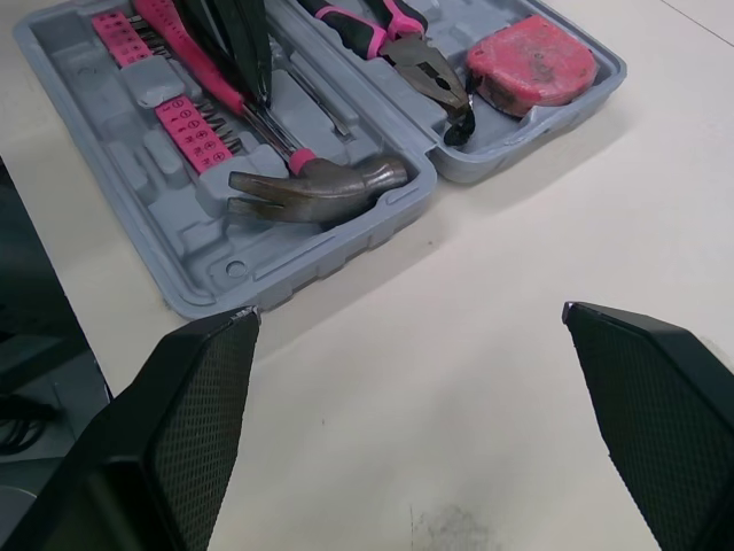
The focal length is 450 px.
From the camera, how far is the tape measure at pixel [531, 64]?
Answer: In this image, the depth of the tape measure at pixel [531, 64] is roughly 228 millimeters.
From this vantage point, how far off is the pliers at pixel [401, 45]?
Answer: The pliers at pixel [401, 45] is at a depth of 239 millimeters.
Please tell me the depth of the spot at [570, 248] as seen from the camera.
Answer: In camera coordinates, the spot at [570, 248] has a depth of 198 millimeters.
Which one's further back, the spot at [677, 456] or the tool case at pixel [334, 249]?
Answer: In terms of distance to the camera, between the spot at [677, 456] and the tool case at pixel [334, 249] the larger belongs to the tool case at pixel [334, 249].
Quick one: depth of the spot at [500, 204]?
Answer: The z-distance from the camera to the spot at [500, 204] is 208 millimeters.
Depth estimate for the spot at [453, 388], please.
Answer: The spot at [453, 388] lies at roughly 166 millimeters from the camera.
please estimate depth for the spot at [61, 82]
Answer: The estimated depth of the spot at [61, 82] from the camera is 209 millimeters.
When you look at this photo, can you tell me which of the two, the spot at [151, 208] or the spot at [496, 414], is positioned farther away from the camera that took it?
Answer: Of the pair the spot at [151, 208] and the spot at [496, 414], the one farther out is the spot at [151, 208].
